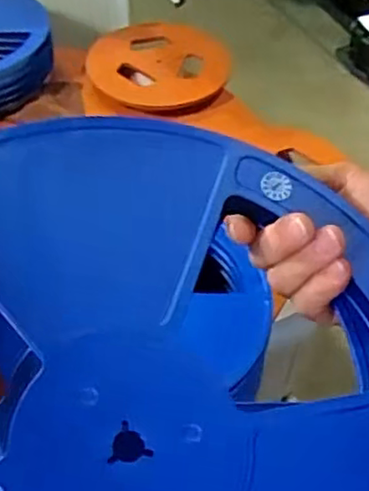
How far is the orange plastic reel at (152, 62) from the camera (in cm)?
125.1
